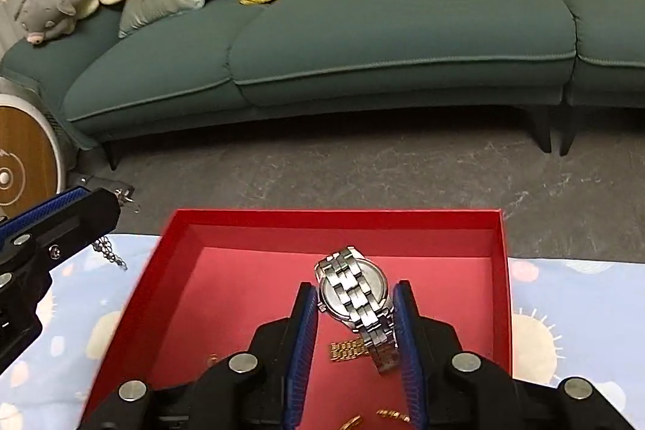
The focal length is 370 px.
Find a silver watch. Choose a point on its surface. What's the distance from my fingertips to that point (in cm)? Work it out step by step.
Where the fingertips would meet: at (356, 297), depth ≈ 12.9 cm
Silver watch: at (354, 289), depth ≈ 12.3 cm
Forward = object depth - fingertip depth = 12.3 - 12.9 = -0.6 cm
Right of the fingertips ≈ -0.1 cm
Down from the fingertips ≈ -0.5 cm
Straight-line distance = √(forward² + right² + down²) = √((-0.6)² + (-0.1)² + (-0.5)²) = 0.8 cm
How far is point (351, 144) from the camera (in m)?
1.002
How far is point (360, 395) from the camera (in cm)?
19.8
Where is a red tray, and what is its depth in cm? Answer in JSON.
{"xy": [219, 276], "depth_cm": 28.0}
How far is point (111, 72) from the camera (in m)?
0.868
